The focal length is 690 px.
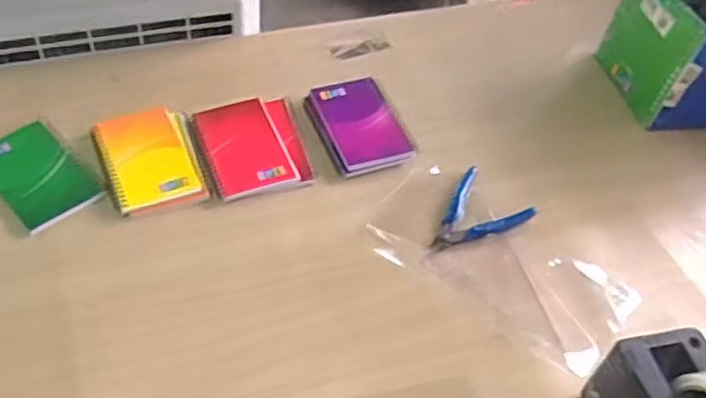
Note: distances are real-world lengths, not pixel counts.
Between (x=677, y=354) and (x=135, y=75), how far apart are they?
66.3 cm

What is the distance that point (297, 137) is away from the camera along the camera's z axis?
2.559 ft

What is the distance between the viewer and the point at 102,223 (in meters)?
0.679

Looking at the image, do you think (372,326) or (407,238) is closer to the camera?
(372,326)

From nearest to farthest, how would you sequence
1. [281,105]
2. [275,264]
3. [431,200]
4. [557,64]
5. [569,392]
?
[569,392] < [275,264] < [431,200] < [281,105] < [557,64]

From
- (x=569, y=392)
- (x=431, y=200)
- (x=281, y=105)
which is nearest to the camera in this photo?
(x=569, y=392)

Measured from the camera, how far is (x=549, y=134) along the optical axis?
0.827 metres

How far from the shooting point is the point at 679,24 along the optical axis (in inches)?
31.21

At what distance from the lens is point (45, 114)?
0.777 metres

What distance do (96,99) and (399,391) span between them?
0.489m

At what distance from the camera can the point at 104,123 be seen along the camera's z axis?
2.486 feet

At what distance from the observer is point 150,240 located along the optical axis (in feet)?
2.199

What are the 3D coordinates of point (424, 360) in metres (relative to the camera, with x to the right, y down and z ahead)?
(0.063, 0.143, 0.610)

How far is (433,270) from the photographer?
0.679 metres

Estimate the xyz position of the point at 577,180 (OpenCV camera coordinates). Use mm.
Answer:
(258, -21, 789)

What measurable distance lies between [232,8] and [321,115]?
0.203 meters

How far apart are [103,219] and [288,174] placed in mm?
193

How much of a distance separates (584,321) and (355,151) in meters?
0.303

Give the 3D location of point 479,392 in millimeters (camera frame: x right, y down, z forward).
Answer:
(109, 166, 590)

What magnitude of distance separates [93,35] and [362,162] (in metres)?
0.379

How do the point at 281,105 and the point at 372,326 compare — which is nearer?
the point at 372,326

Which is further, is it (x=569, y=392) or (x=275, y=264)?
(x=275, y=264)

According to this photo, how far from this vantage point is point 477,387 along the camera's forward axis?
59.3 cm
